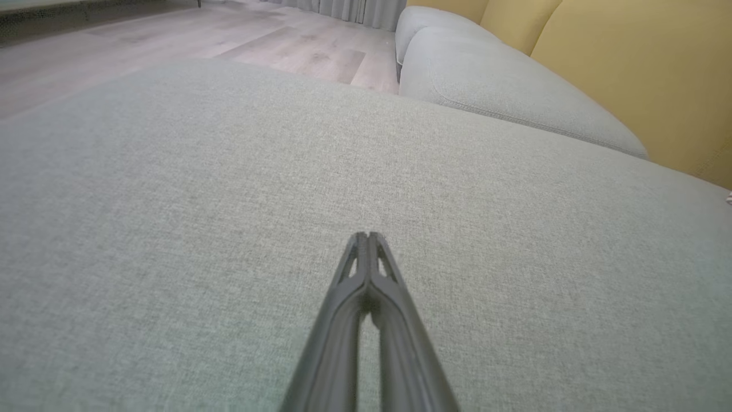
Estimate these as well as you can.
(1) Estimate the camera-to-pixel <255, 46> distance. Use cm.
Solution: approximately 171.7 centimetres
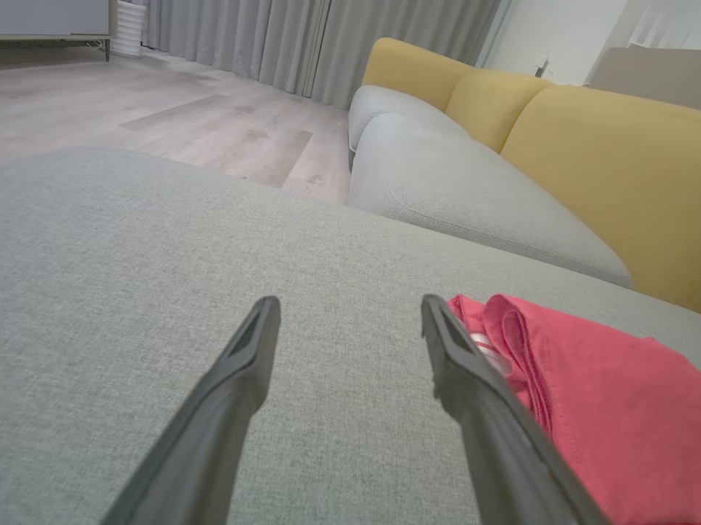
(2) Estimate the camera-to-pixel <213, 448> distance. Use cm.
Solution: approximately 6.0 centimetres
